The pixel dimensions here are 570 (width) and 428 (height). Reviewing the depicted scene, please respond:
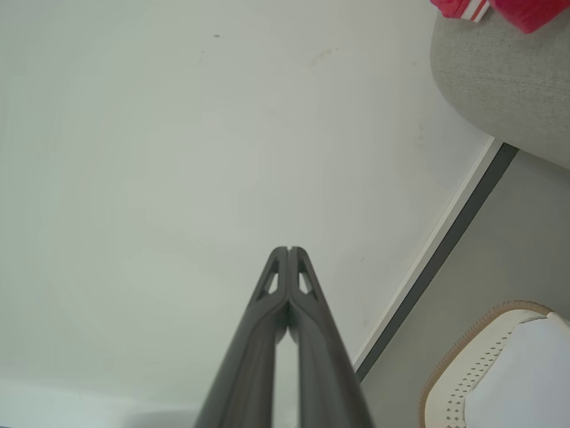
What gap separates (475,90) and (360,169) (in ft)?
0.95

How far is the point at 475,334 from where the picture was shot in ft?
1.33

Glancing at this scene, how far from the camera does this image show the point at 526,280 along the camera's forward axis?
485 millimetres

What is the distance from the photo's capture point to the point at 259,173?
1.868ft

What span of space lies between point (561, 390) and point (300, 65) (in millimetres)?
591

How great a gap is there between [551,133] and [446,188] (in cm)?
39.5

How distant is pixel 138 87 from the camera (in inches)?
19.47

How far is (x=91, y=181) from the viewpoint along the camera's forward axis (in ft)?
1.84

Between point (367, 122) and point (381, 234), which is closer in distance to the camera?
point (367, 122)

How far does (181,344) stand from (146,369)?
0.530 ft

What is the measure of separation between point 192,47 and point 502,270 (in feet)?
2.24

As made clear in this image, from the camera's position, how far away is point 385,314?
2.470ft

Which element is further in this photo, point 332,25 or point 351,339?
point 351,339

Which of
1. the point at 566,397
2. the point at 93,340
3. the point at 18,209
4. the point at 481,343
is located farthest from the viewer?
the point at 93,340

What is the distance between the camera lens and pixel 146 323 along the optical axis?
0.73m

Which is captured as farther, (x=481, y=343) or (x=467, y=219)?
(x=467, y=219)

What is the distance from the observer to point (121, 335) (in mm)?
751

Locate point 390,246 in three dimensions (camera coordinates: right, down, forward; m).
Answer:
(0.244, 0.077, 0.662)

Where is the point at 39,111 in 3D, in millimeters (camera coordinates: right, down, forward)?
(-419, -175, 501)

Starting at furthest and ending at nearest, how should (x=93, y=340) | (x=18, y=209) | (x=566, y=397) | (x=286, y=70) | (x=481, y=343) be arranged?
(x=93, y=340) → (x=18, y=209) → (x=286, y=70) → (x=481, y=343) → (x=566, y=397)

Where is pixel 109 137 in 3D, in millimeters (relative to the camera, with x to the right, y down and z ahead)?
(-313, -135, 528)

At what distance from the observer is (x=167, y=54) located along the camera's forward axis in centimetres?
47.6

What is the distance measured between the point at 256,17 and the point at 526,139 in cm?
40.4
